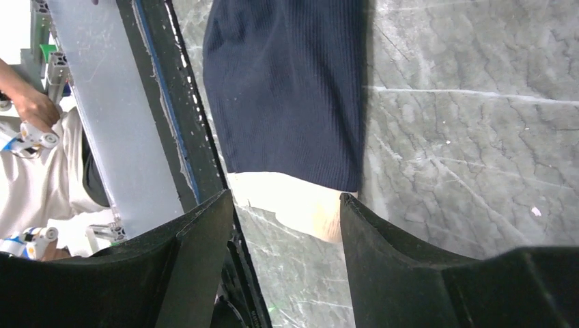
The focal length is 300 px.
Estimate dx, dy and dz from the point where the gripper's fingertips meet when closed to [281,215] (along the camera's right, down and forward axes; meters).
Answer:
(-0.005, 0.024, 0.091)

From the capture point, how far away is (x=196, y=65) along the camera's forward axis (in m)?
0.297

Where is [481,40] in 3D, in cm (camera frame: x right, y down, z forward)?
(8.3, -5.4, 13.1)

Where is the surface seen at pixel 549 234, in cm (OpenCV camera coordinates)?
(11.4, 3.2, 13.1)

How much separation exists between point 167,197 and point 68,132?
2.446ft

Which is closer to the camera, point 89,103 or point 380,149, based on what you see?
point 380,149

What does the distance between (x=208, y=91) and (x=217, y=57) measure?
0.030m

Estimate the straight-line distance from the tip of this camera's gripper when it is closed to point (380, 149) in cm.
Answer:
7.0

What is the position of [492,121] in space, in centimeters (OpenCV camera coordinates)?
(9.1, -1.9, 13.5)

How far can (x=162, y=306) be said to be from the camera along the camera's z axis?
0.073 m

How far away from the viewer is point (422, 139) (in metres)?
0.160

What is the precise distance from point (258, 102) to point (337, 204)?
0.316 feet

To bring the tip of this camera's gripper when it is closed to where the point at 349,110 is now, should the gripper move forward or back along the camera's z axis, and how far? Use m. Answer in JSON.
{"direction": "forward", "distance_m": 0.027}

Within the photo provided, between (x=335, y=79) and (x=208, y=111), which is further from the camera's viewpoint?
(x=208, y=111)

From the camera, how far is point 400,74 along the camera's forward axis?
0.522 ft

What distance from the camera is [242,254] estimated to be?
0.327 m

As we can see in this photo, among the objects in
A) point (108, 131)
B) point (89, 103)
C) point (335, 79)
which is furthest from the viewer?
point (89, 103)

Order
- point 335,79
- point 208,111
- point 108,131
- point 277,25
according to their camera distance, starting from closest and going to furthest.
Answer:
1. point 335,79
2. point 277,25
3. point 208,111
4. point 108,131

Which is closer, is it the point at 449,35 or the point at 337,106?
the point at 449,35

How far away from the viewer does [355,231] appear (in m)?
0.105

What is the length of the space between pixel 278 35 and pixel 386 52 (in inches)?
2.97

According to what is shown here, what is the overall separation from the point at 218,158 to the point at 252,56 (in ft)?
0.422

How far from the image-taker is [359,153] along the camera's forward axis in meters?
0.185

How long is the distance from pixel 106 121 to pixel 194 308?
58.0cm

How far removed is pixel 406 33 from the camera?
5.98 inches

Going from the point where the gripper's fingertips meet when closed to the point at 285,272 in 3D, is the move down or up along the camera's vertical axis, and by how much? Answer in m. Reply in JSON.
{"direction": "down", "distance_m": 0.085}

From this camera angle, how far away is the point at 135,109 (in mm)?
432
